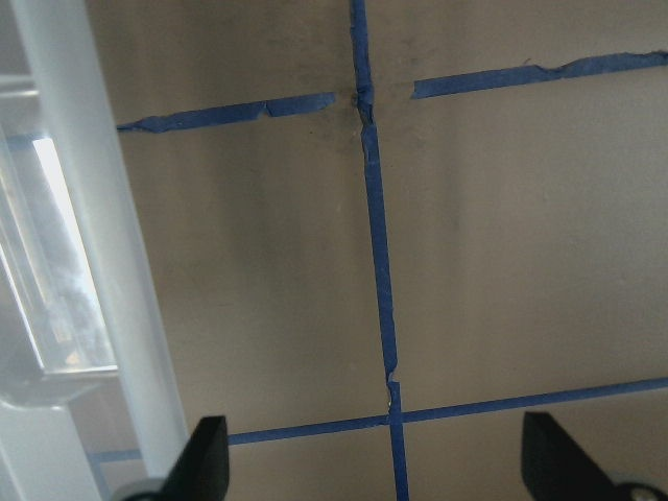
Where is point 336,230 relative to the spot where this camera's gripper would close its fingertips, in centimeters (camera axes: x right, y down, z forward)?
(-1.3, -7.1, 15.3)

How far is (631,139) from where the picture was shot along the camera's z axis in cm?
29.9

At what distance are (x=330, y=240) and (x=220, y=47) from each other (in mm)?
131

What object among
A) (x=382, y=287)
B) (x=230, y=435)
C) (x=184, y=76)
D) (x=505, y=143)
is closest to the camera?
(x=184, y=76)

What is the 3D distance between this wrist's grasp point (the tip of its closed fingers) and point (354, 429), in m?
0.229

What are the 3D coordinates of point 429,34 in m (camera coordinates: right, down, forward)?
(0.050, -0.120, 0.272)

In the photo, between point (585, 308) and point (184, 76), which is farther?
point (585, 308)

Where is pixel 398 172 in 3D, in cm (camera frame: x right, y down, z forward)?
(3.6, -4.6, 30.0)

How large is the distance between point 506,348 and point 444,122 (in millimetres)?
172

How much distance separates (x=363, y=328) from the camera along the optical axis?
1.118 ft

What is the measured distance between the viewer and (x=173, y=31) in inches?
10.45

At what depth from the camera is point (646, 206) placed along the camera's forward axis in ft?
1.038

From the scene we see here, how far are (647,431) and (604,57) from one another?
0.297 m

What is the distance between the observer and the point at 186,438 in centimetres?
36.8

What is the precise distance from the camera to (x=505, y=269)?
329 mm

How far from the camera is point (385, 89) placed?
28.2cm

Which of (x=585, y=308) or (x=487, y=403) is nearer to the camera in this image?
(x=585, y=308)

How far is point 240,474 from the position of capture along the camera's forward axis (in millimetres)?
385

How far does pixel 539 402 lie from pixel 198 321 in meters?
0.263

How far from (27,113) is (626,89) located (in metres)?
0.352

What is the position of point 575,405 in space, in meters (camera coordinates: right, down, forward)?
(0.183, 0.123, 0.375)

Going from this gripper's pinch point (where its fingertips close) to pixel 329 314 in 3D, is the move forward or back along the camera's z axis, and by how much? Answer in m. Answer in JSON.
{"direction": "forward", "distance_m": 0.176}

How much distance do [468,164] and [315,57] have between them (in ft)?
0.368

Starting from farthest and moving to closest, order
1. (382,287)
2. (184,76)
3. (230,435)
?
(230,435), (382,287), (184,76)

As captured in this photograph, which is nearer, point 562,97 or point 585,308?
point 562,97

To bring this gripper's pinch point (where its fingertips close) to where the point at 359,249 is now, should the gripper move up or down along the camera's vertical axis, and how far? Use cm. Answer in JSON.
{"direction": "up", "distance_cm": 5.8}

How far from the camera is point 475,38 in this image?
0.274 meters
